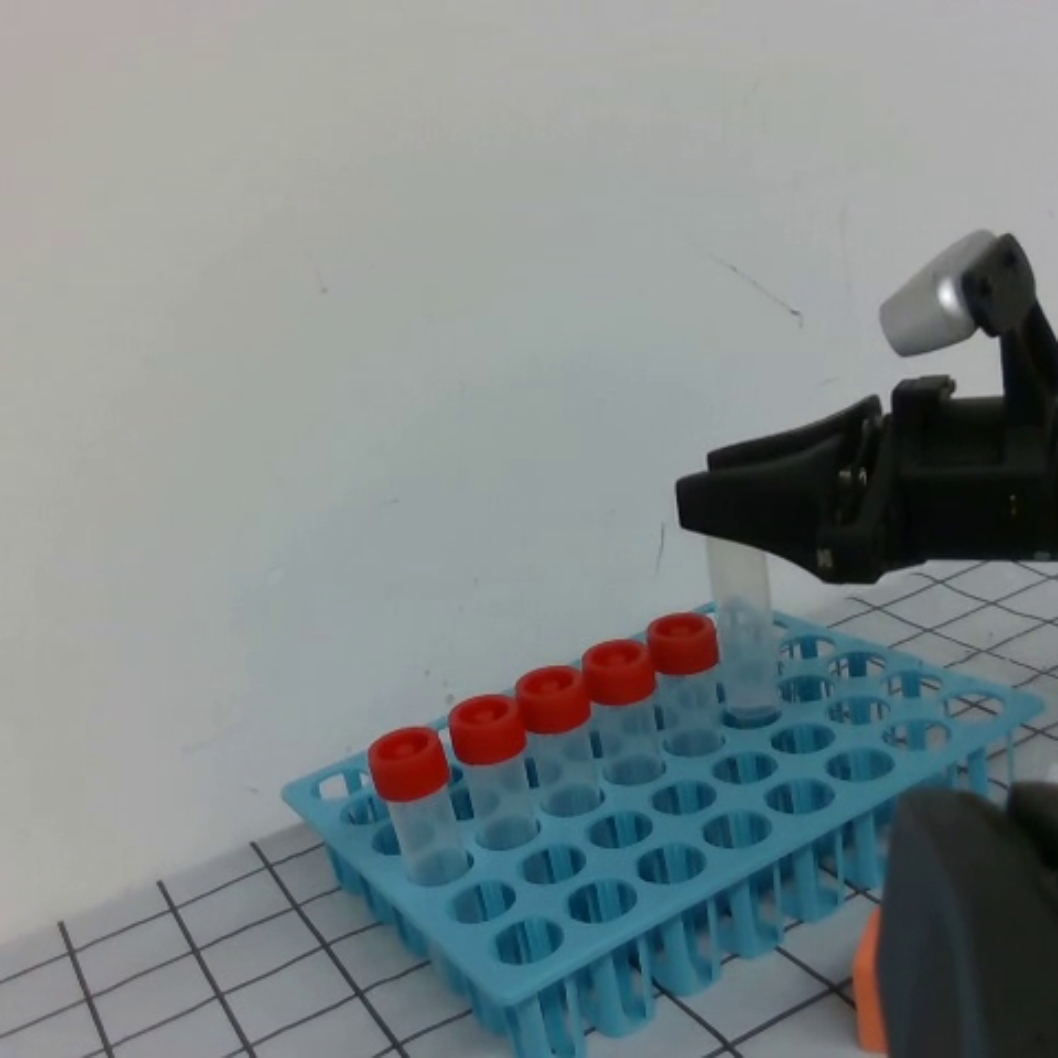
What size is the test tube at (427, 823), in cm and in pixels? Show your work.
Physical span: about 6.4 cm
Endpoints: (397, 733), (447, 883)
Apparent span = sqrt((447 - 397)^2 + (883 - 733)^2) = 158 px
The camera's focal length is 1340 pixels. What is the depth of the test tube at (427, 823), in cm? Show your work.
Depth = focal length * physical span / apparent span = 1340 * 6.4 / 158 = 54.3 cm
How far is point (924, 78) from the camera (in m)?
0.76
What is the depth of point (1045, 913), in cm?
8.8
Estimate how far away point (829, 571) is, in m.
0.48
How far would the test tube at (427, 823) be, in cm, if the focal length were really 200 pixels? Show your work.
Depth = focal length * physical span / apparent span = 200 * 6.4 / 158 = 8.1 cm
